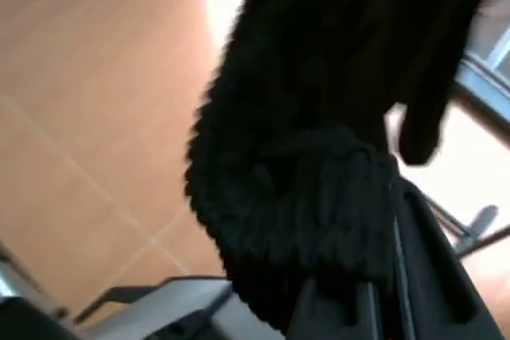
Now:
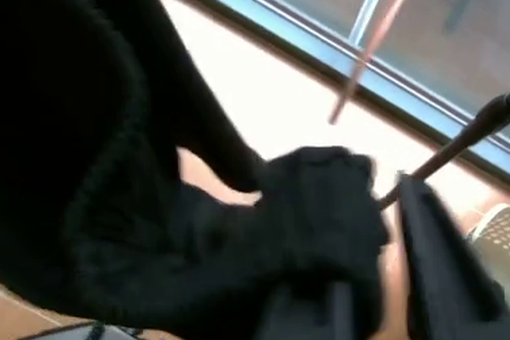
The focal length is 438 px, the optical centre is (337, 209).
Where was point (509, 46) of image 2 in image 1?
out of view
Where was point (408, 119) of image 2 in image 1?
out of view
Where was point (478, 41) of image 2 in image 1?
out of view
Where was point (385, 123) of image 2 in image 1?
out of view
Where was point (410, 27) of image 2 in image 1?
out of view
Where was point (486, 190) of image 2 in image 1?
out of view
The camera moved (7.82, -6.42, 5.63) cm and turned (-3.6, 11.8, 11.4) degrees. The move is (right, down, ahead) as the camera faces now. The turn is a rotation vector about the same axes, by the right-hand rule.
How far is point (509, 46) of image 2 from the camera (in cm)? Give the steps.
Match in image 1: out of view, so can't triangulate
Depth ≈ 108.0 cm
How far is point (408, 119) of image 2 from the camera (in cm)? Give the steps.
Match in image 1: out of view, so can't triangulate
Depth ≈ 137.0 cm
